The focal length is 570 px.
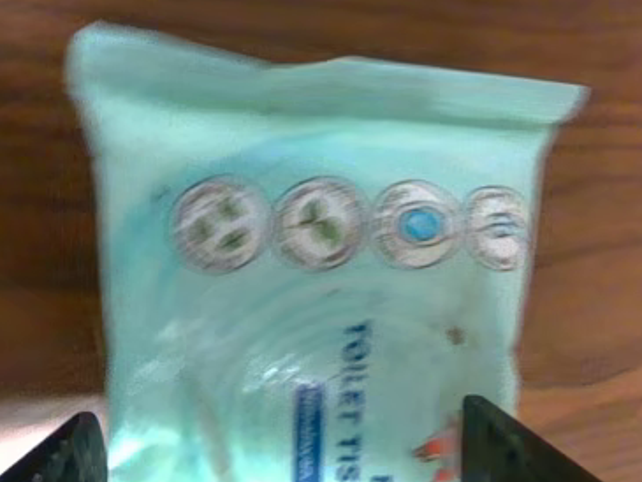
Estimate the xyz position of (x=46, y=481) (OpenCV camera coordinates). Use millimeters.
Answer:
(-34, 30, 67)

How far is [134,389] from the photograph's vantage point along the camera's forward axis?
0.102 metres

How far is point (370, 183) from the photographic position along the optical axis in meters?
0.112

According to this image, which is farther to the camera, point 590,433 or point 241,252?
point 590,433

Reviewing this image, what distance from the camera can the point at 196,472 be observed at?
0.101 metres

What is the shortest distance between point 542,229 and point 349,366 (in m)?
0.069

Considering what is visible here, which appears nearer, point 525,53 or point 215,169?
point 215,169

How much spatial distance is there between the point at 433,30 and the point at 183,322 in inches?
3.14

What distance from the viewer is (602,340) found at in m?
0.165

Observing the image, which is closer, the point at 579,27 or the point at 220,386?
the point at 220,386

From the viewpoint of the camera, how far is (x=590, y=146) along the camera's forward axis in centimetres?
15.0

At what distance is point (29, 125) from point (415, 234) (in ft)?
0.243

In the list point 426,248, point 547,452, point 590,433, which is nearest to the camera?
point 547,452

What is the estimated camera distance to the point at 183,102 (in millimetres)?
101

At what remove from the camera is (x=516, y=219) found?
5.38 inches

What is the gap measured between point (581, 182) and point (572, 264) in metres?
0.021

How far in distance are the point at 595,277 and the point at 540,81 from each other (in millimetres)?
56

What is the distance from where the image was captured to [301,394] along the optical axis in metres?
0.104

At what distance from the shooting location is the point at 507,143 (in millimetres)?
135

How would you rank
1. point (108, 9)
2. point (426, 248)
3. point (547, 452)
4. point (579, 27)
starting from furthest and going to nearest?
1. point (579, 27)
2. point (426, 248)
3. point (108, 9)
4. point (547, 452)

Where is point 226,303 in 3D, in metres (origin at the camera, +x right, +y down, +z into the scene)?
(-0.017, 0.011, 0.103)

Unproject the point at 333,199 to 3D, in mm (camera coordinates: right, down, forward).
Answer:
(2, -8, 109)
